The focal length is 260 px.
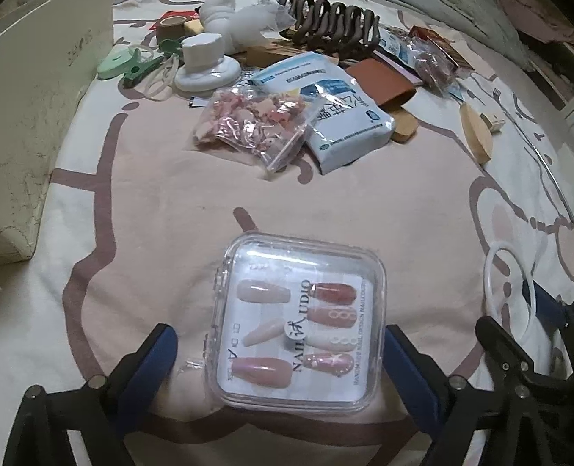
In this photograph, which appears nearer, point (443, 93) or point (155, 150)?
point (155, 150)

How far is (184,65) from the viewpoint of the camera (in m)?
0.152

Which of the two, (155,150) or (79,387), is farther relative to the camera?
(155,150)

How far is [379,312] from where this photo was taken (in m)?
0.112

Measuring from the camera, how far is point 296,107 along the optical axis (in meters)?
0.140

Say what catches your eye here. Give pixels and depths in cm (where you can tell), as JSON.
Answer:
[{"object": "blue-white packet", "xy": [333, 106], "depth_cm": 15.0}, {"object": "white bottle", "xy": [204, 62], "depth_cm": 14.3}, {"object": "cream storage box", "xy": [11, 144]}]

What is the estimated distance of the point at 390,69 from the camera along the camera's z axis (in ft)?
0.560

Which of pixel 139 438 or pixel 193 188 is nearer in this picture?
pixel 139 438

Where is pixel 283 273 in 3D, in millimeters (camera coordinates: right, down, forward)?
(-2, 18, 113)

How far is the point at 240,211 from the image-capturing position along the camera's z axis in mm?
124

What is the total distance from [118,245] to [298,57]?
17.4 centimetres

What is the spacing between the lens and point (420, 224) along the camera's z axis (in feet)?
0.454

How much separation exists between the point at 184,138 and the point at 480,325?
20.9 centimetres

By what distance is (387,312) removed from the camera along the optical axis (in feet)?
0.370

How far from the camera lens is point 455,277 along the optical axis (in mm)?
128

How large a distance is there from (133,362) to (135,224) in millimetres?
68

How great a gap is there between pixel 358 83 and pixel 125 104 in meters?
0.171

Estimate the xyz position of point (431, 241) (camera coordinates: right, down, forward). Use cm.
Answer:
(8.4, 0.4, 13.5)
